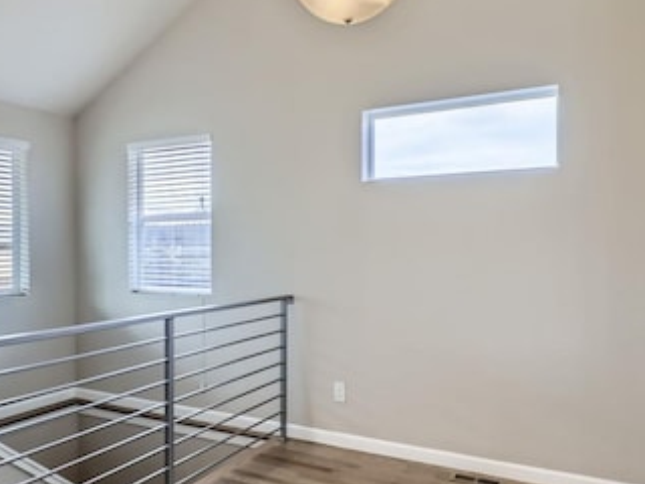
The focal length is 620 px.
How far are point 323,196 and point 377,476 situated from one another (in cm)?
163

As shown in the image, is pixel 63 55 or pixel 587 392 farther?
pixel 63 55

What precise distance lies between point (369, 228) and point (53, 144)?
261 centimetres

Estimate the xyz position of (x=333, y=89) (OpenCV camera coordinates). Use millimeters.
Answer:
(46, -929, 3820)

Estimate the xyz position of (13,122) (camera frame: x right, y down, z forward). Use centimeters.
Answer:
(-229, -89, 427)

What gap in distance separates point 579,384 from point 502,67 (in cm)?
167

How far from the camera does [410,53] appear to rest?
3.64m

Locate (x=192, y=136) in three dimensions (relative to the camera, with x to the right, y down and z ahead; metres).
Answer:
(-0.92, -0.74, 4.24)

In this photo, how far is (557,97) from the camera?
3361 mm

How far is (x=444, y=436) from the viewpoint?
3601 millimetres

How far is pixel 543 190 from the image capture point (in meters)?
3.39

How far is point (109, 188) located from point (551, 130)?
10.0 ft

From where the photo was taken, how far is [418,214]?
3.64 meters

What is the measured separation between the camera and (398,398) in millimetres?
3698

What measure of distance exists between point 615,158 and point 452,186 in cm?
77

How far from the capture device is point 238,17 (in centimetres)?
409

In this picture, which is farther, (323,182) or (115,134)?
(115,134)

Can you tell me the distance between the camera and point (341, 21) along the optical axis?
1.99m

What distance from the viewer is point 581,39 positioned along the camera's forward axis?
3.30 m

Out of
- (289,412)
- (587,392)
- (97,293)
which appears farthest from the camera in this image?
(97,293)

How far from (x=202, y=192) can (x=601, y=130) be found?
240cm

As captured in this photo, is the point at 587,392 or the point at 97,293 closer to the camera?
the point at 587,392

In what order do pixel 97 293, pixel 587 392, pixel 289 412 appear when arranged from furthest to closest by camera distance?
1. pixel 97 293
2. pixel 289 412
3. pixel 587 392
